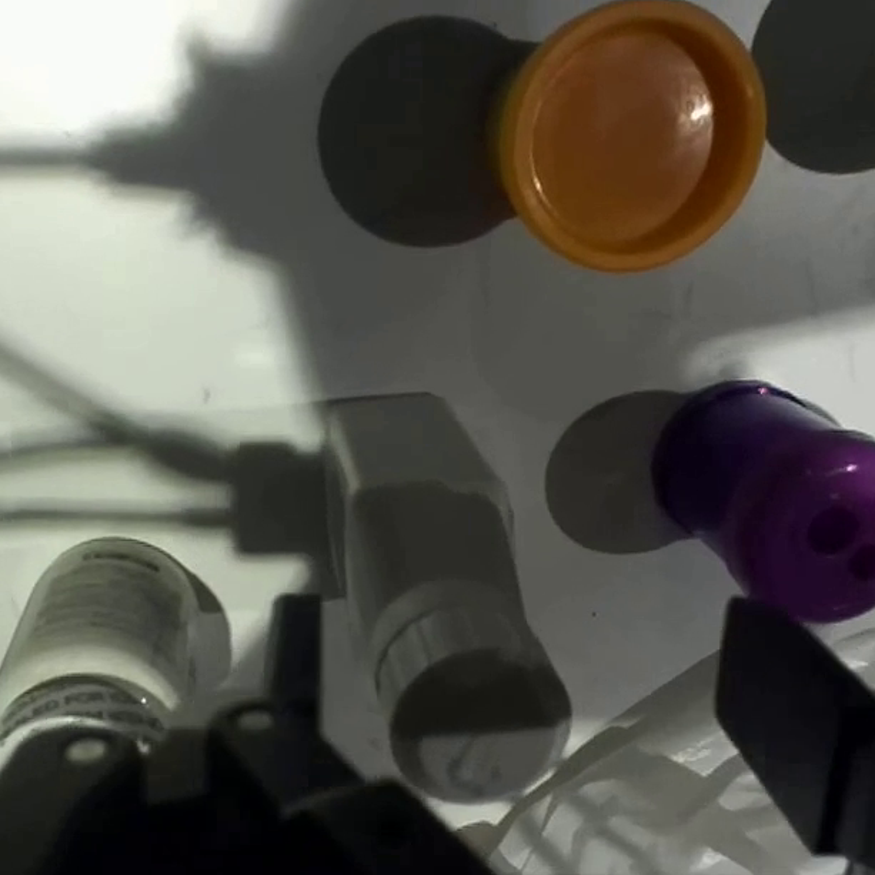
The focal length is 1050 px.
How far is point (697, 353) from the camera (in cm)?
27.8
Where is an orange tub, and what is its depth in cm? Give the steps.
Position in the image: (631, 136)
Edge pixels: (541, 43), (723, 225)
Apparent size = √((723 - 541)² + (225 - 43)²) = 257 px
Actual size ≈ 5.1 cm
Depth = focal length × actual size / apparent size = 1050 × 5.1 / 257 = 20.8 cm
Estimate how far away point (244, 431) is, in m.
0.276
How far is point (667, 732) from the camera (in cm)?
30.8
